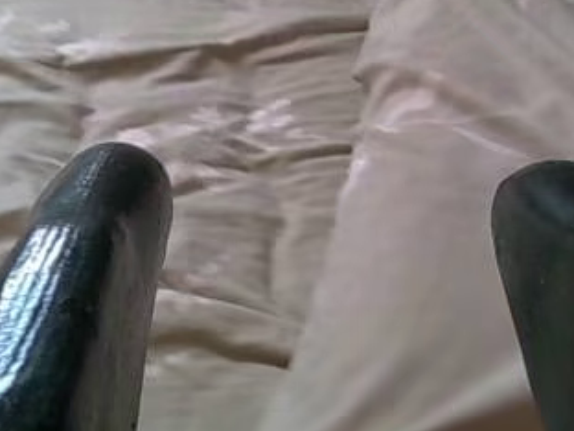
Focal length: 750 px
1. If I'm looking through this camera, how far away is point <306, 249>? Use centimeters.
53.1 cm
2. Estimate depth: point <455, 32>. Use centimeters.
53.1 cm
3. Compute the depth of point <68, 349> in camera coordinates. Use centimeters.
6.3 cm
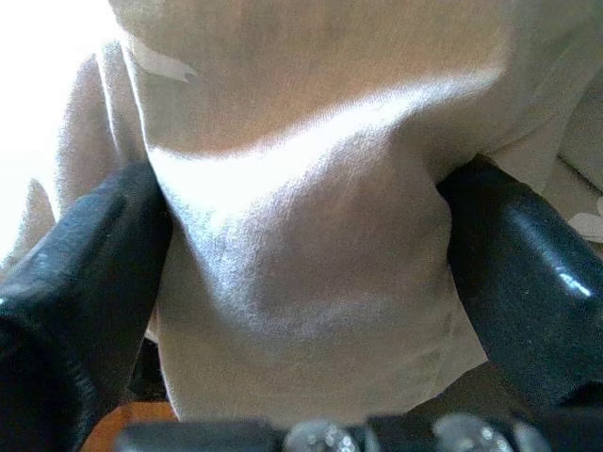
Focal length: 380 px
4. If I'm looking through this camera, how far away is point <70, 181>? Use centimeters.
8.1 cm
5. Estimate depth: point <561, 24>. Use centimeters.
7.1 cm
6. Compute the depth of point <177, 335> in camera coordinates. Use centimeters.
8.7 cm
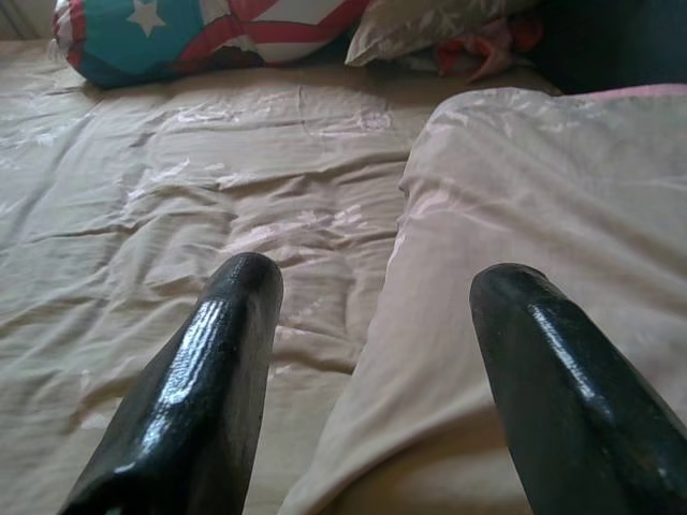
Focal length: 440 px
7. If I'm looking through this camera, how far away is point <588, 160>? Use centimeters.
43.4 cm
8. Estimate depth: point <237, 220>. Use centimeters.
58.2 cm
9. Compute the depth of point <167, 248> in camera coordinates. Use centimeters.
54.2 cm
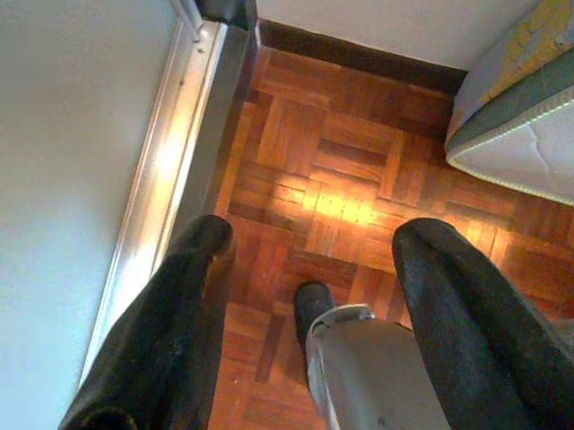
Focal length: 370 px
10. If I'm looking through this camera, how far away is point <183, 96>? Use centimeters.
54.3 cm
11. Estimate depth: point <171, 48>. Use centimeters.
50.3 cm
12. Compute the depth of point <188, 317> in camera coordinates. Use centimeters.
6.4 cm
